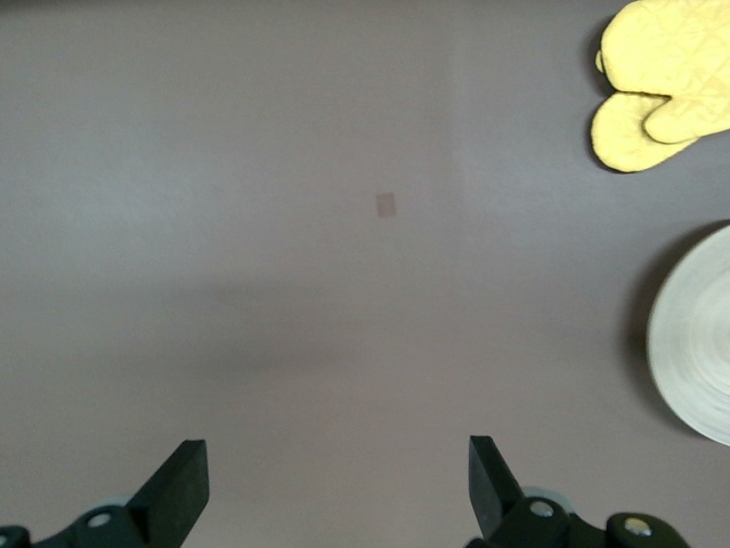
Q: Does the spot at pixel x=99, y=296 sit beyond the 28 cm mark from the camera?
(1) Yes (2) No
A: 1
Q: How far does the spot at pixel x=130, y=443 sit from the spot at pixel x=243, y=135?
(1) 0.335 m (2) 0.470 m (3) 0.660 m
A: 2
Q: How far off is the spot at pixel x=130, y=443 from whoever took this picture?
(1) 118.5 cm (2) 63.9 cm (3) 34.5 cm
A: 2
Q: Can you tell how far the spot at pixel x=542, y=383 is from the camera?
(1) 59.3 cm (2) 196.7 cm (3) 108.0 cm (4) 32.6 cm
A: 1
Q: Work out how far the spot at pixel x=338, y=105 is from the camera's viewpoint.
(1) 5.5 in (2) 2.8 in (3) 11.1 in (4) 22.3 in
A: 4
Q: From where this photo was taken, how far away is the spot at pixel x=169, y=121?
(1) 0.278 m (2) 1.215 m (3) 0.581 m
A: 3
